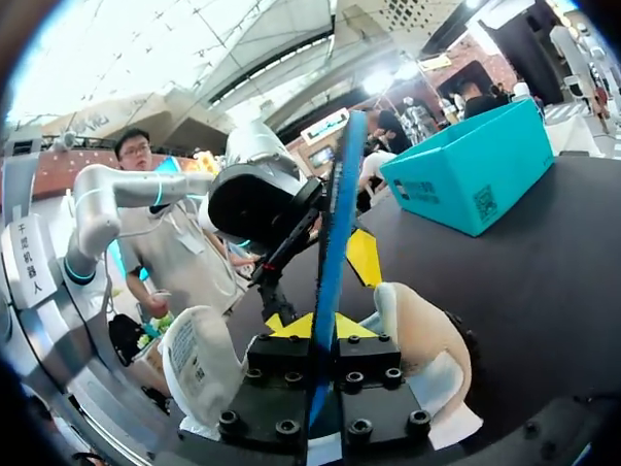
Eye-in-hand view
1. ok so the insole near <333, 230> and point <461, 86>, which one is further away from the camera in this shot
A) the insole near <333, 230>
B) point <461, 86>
B) point <461, 86>
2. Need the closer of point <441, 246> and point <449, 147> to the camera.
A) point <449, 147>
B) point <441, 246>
A) point <449, 147>
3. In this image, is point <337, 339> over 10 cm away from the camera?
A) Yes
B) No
B) No
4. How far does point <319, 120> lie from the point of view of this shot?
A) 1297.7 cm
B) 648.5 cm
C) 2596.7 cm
B) 648.5 cm
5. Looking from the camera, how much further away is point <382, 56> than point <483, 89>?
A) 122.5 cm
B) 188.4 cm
A) 122.5 cm
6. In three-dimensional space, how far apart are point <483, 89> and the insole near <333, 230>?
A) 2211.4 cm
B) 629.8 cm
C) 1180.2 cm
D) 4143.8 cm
B) 629.8 cm
